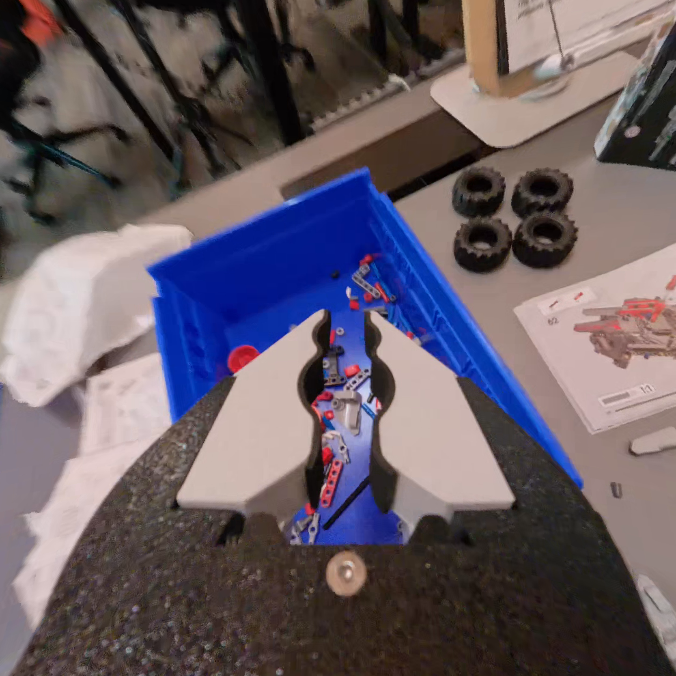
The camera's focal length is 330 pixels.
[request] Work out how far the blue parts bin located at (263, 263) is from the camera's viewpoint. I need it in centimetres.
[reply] 32.5 cm
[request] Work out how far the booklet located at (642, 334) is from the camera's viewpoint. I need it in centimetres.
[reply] 28.1 cm
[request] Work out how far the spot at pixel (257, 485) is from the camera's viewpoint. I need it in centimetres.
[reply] 6.6 cm
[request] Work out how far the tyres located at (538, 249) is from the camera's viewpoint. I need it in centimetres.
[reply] 31.0 cm
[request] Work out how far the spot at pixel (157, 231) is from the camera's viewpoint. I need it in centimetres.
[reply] 41.6 cm
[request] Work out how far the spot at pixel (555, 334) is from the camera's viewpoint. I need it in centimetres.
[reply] 29.7 cm
